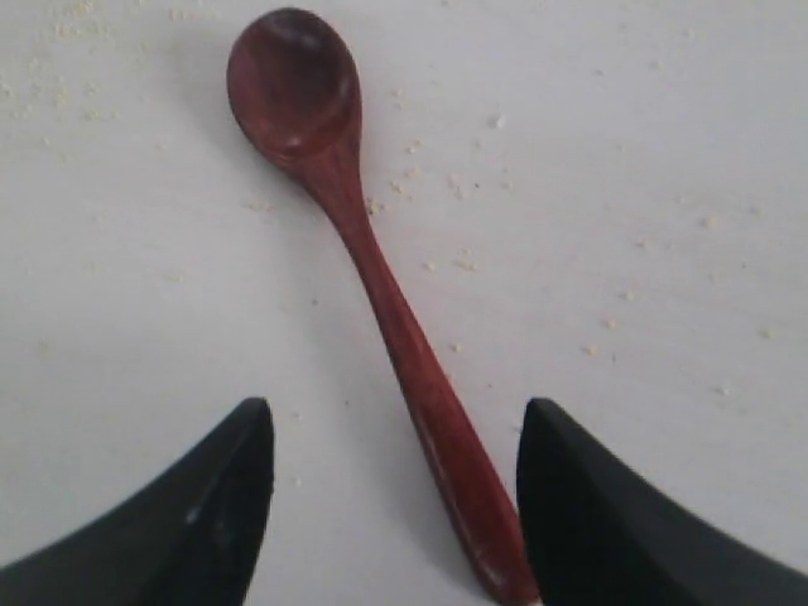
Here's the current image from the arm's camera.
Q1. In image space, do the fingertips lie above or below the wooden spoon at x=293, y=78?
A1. below

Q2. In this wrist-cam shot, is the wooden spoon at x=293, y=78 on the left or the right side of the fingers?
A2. left

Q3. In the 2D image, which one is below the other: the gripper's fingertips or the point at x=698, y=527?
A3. the point at x=698, y=527

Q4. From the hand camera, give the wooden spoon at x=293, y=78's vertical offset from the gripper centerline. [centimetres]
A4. 6.2 centimetres up

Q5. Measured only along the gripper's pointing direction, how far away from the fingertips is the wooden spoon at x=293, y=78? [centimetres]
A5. approximately 10.5 centimetres

